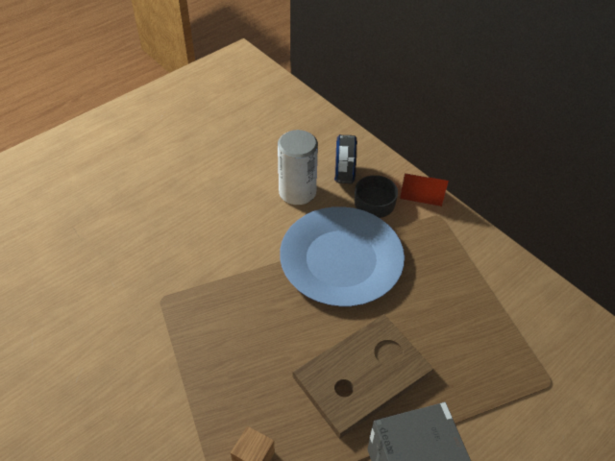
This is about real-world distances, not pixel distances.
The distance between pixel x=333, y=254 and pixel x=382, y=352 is 0.20 m.
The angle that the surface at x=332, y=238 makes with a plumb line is 90 deg.
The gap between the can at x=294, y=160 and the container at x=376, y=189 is 0.07 m.
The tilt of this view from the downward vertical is 39 deg.
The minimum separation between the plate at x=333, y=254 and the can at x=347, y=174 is 0.05 m.
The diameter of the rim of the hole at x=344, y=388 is 0.03 m.
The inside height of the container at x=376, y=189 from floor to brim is 0.03 m.
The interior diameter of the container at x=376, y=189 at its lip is 0.07 m.
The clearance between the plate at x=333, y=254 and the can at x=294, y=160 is 0.03 m.
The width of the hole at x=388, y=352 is 0.04 m.
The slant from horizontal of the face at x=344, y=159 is 47 deg.
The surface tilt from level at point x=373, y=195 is 0 deg.
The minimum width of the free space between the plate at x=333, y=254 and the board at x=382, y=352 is 0.03 m.
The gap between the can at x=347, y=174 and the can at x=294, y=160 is 0.03 m.
